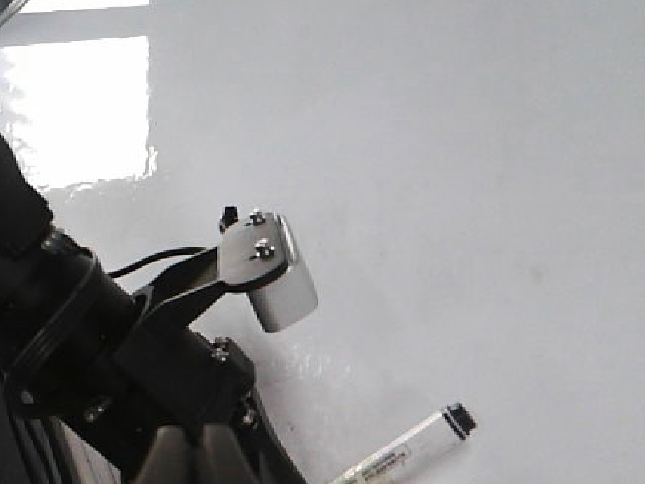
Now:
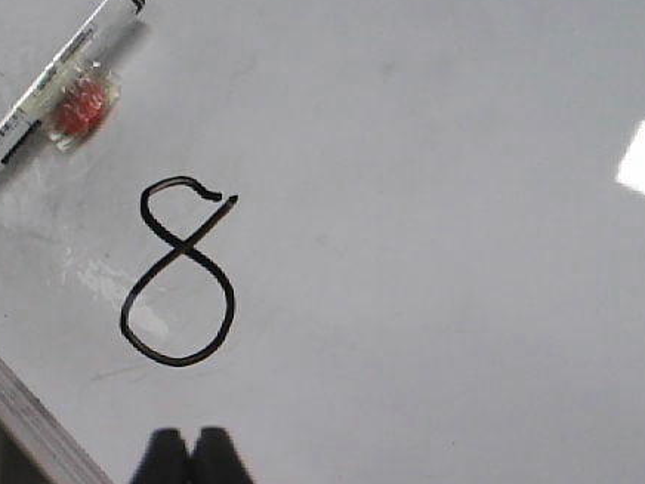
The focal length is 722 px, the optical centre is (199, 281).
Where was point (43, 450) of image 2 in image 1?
out of view
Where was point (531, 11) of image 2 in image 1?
out of view
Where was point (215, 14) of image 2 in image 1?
[562, 478]
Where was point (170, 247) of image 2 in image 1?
out of view
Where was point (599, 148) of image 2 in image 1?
out of view
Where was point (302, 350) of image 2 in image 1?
out of view
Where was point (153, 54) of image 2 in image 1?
out of view
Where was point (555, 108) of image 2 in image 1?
out of view
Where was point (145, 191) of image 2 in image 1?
out of view
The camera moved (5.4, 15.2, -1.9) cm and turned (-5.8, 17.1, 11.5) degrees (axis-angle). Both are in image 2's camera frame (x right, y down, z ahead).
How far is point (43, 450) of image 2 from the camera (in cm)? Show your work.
Match in image 1: out of view, so can't triangulate
Estimated depth ≈ 30.9 cm
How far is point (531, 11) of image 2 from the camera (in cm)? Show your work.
Match in image 1: out of view, so can't triangulate
Estimated depth ≈ 28.0 cm
